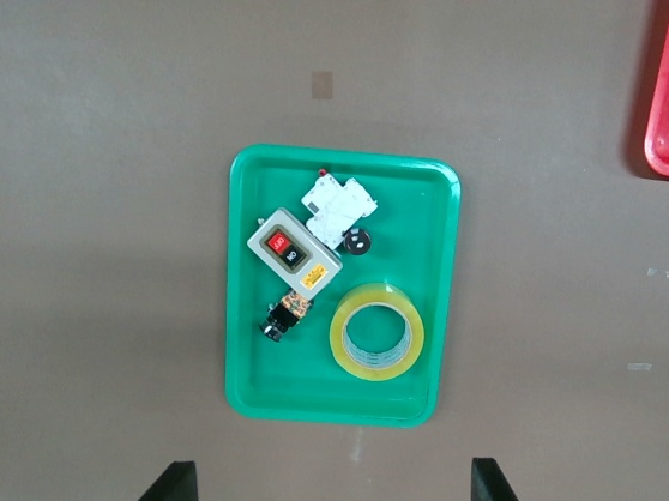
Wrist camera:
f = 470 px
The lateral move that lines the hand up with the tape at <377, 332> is 0.9 inches right.
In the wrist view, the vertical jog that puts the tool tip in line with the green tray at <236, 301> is 0.7 inches up.
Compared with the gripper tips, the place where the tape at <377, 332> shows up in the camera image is higher.
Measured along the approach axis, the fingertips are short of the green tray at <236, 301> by 15.3 inches.
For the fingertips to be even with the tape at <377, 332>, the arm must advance 17.0 inches.
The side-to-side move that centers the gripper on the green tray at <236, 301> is 5.6 inches left.
